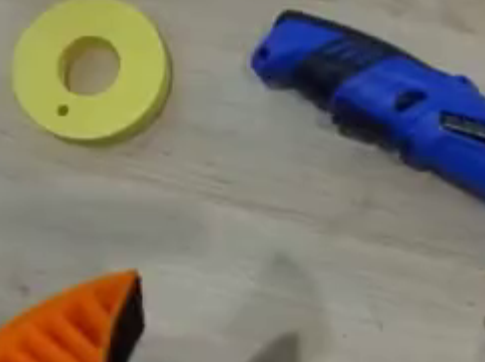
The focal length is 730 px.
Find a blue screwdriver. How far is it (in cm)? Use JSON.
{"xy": [413, 109], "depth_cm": 39.0}
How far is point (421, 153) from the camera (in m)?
0.395
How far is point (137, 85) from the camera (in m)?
0.423
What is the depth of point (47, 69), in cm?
42.7
